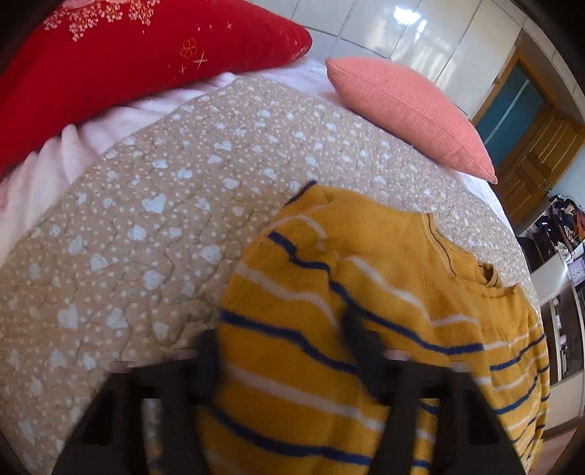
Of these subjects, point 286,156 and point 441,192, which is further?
point 441,192

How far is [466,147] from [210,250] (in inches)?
18.64

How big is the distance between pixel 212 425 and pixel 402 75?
20.42 inches

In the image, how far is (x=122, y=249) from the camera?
10.9 centimetres

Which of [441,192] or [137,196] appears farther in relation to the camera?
[441,192]

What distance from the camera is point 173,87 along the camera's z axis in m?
0.237

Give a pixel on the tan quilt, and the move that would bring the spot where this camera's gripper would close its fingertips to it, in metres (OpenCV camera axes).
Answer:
[146, 219], offset (-0.095, -0.056, -0.004)

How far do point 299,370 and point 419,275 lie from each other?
12.6 cm

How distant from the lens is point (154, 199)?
0.441ft

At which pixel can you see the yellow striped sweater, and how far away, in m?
(365, 292), 0.124 m

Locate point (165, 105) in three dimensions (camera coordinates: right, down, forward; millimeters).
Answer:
(-162, -188, 215)

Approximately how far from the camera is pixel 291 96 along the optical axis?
0.975 feet

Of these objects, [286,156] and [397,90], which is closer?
[286,156]

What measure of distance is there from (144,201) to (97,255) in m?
0.051

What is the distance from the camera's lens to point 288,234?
14.2cm

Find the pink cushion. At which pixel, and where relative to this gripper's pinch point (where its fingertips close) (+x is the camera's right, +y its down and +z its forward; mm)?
[409,110], offset (213, -288, 176)

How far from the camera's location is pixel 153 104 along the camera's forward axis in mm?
211

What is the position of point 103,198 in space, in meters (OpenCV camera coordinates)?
(-0.135, -0.037, 0.118)

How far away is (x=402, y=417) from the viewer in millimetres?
43

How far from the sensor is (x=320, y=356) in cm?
9.1
